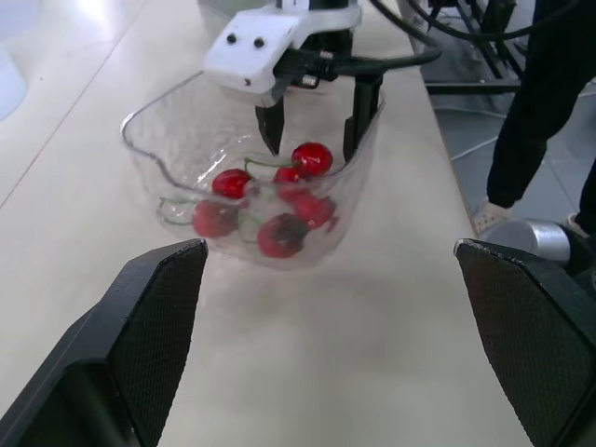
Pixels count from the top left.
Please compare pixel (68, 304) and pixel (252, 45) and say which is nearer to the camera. Pixel (252, 45).
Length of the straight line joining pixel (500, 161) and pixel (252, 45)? Approximately 1.010 m.
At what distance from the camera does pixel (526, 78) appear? Approximately 0.902 m.
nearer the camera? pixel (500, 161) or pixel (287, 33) Pixel (287, 33).
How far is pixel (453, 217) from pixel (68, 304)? Approximately 0.287 m.
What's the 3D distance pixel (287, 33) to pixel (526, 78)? Approximately 0.939 m.
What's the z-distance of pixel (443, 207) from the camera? Approximately 0.292 m.
